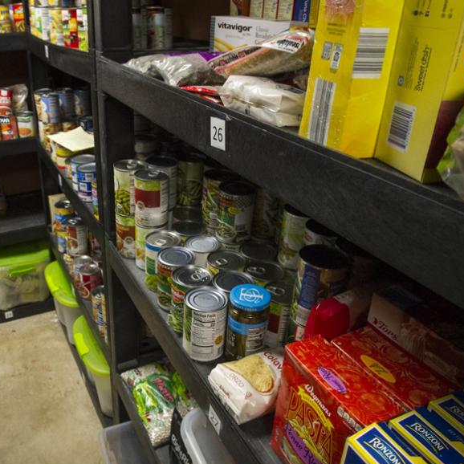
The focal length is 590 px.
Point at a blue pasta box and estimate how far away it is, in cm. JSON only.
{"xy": [451, 462], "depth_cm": 51.6}
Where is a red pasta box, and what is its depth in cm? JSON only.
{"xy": [323, 413], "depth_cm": 60.6}
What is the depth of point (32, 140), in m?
2.04
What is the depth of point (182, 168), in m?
1.13
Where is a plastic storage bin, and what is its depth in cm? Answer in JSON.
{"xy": [94, 363], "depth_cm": 164.2}
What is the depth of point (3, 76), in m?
2.18
